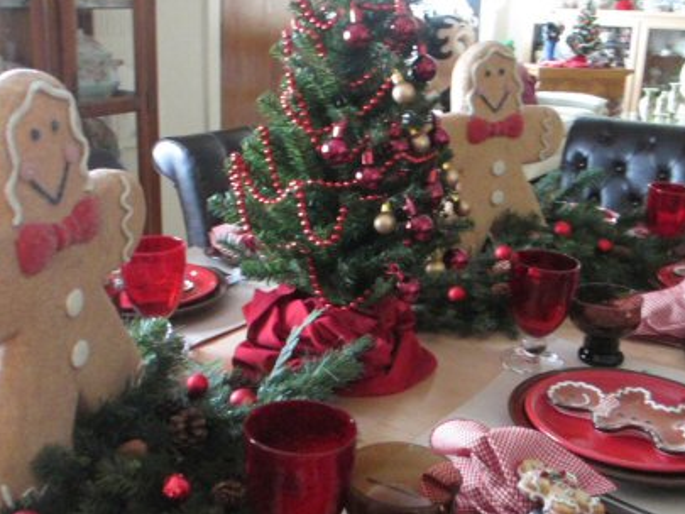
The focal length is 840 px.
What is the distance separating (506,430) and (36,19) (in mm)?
2033

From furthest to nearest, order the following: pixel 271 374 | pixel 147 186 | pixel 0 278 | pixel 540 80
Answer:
pixel 540 80 > pixel 147 186 > pixel 271 374 > pixel 0 278

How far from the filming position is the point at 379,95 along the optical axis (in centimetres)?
104

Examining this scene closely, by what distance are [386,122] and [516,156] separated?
18.8 inches

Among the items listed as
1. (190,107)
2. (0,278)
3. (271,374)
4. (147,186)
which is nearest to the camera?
(0,278)

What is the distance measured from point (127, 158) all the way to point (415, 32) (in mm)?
1865

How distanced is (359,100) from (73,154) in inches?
17.3

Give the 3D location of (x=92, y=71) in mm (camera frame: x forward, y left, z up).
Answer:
(2566, 772, 571)

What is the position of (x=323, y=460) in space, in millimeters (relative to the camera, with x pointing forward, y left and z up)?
(604, 14, -147)

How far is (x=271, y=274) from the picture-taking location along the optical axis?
1.09m

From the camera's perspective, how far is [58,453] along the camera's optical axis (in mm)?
692

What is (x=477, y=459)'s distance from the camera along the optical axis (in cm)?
77

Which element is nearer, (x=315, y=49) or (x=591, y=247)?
(x=315, y=49)

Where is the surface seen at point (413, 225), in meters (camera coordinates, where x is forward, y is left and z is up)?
(1.04, -0.09, 0.04)

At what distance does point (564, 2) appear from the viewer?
7082 millimetres

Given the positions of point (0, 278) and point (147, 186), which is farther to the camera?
point (147, 186)

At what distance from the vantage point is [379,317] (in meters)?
1.06

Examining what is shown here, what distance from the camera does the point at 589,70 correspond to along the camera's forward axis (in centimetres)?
630

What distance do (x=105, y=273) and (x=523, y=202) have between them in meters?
0.88

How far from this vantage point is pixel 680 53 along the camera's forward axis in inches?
261

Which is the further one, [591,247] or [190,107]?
[190,107]

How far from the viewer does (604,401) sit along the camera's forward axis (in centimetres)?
96

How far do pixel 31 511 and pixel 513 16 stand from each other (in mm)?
7404
